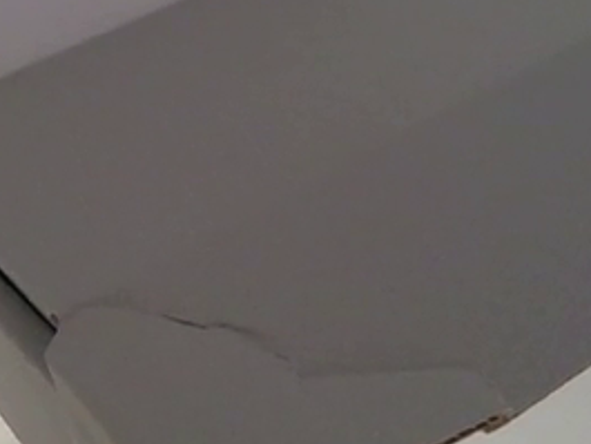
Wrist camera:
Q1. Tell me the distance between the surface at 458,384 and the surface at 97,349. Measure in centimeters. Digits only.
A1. 4

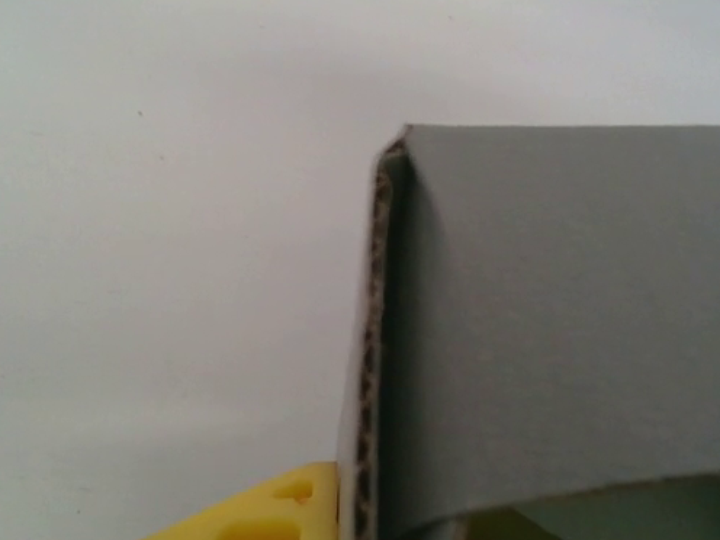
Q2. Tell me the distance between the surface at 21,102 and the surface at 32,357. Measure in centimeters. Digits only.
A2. 11

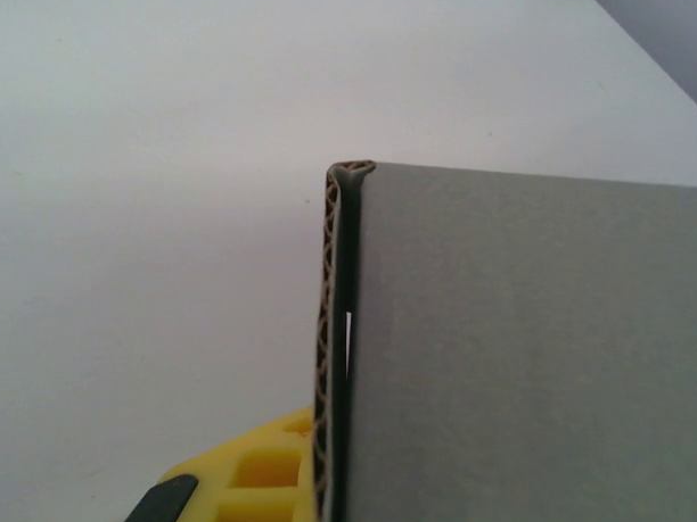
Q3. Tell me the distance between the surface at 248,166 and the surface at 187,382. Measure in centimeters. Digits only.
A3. 12

